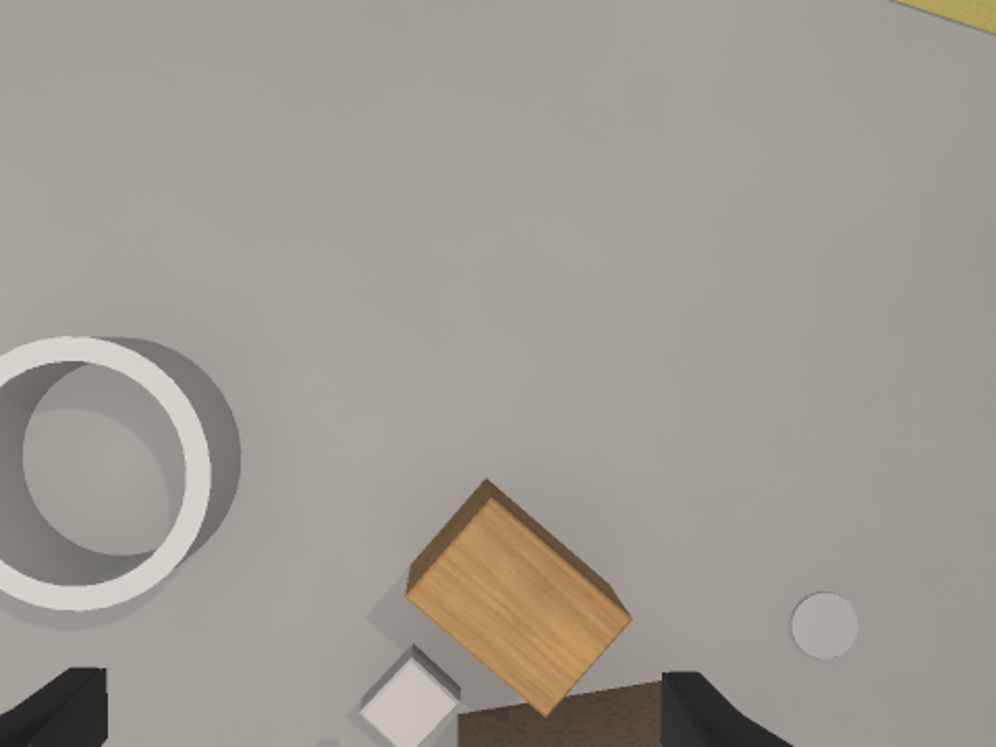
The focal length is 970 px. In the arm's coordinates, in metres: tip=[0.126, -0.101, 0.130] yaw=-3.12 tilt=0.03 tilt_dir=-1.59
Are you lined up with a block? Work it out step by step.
Block: at (515, 598)
Where the gripper would land: (421, 492)
Gap right in the picture ≈ 0.032 m
Gap up in the picture ≈ -0.029 m
Picture right, in the arm's axes = (cos(yaw), sin(yaw)) = (cos(-3.12), sin(-3.12)) = (-1.000, -0.022)
Picture up, in the arm's axes = (-sin(yaw), cos(yaw)) = (0.022, -1.000)
Move = gap right * picture right + gap up * picture up = 0.032 * (-1.000, -0.022) + (-0.029) * (0.022, -1.000) = (-0.033, 0.028) m
New position = tip + move = (0.126, -0.101) + (-0.033, 0.028) = (0.093, -0.073) m
Distance to move = sqrt((-0.033)^2 + 0.028^2) = 0.043 m
Lined up (within 0.02 m)? 0.043 >= 0.02, so no
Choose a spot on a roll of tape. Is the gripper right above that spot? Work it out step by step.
Roll of tape: at (7, 505)
Where the gripper would land: (421, 492)
Gap right in the picture ≈ -0.150 m
Gap up in the picture ≈ -0.004 m
Picture right, in the arm's axes = (cos(yaw), sin(yaw)) = (cos(-3.12), sin(-3.12)) = (-1.000, -0.022)
Picture up, in the arm's axes = (-sin(yaw), cos(yaw)) = (0.022, -1.000)
Move = gap right * picture right + gap up * picture up = -0.150 * (-1.000, -0.022) + (-0.004) * (0.022, -1.000) = (0.150, 0.007) m
New position = tip + move = (0.126, -0.101) + (0.150, 0.007) = (0.276, -0.094) m
Distance to move = sqrt(0.150^2 + 0.007^2) = 0.150 m
Lined up (within 0.02 m)? 0.150 >= 0.02, so no
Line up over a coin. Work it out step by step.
Coin: at (824, 625)
Where the gripper would land: (421, 492)
Gap right in the picture ≈ 0.155 m
Gap up in the picture ≈ -0.050 m
Picture right, in the arm's axes = (cos(yaw), sin(yaw)) = (cos(-3.12), sin(-3.12)) = (-1.000, -0.022)
Picture up, in the arm's axes = (-sin(yaw), cos(yaw)) = (0.022, -1.000)
Move = gap right * picture right + gap up * picture up = 0.155 * (-1.000, -0.022) + (-0.050) * (0.022, -1.000) = (-0.156, 0.047) m
New position = tip + move = (0.126, -0.101) + (-0.156, 0.047) = (-0.030, -0.054) m
Distance to move = sqrt((-0.156)^2 + 0.047^2) = 0.163 m
Lined up to begin with (within 0.02 m)? 0.163 >= 0.02, so no
